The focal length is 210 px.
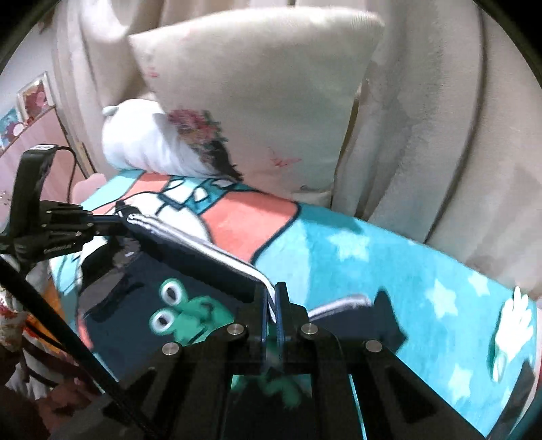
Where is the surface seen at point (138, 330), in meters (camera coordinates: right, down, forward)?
(-0.147, 0.113, 0.186)

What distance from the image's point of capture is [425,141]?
0.166m

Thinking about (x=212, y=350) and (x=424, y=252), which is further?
(x=424, y=252)

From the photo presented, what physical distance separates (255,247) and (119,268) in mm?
201

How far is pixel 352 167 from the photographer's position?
0.791 feet

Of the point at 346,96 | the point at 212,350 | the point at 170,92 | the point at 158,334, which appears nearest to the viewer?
the point at 212,350

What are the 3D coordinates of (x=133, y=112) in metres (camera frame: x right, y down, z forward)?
(-0.295, -0.267, 0.339)

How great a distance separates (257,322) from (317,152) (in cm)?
19.8

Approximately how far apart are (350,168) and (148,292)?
299mm

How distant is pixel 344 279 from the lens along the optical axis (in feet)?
0.741

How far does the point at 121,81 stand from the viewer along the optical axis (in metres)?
0.369

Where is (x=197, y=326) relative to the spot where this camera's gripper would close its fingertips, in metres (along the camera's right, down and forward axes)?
(-0.072, 0.061, 0.062)

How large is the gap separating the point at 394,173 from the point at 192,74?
0.272m

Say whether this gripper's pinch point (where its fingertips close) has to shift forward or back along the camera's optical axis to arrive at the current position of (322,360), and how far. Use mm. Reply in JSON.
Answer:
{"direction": "back", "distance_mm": 72}

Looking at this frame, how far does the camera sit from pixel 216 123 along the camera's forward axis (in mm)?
223

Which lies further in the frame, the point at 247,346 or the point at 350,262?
the point at 350,262

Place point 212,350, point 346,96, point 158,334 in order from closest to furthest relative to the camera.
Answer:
point 212,350
point 346,96
point 158,334

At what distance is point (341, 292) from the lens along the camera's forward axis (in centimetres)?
21.5

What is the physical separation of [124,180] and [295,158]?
483mm

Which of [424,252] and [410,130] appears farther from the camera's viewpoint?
[424,252]

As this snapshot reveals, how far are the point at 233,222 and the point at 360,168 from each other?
7.56 inches

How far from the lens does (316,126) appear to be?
0.619 ft

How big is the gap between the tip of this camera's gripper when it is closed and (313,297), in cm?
10.7

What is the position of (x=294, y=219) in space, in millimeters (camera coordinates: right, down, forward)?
(40, -19, 295)

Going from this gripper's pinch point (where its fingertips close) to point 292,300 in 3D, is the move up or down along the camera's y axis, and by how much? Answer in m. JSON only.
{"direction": "down", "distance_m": 0.037}

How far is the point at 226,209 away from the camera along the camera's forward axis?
32.6 cm

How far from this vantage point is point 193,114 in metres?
0.228
